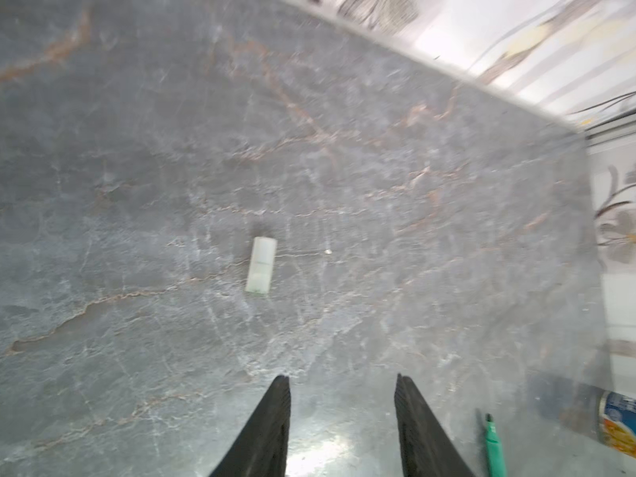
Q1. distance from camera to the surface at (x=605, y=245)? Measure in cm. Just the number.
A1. 51.2

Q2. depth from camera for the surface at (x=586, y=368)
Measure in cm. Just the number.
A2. 40.3

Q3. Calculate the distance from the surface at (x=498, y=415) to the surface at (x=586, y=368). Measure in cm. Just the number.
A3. 25.8

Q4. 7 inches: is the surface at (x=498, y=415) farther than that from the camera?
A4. yep

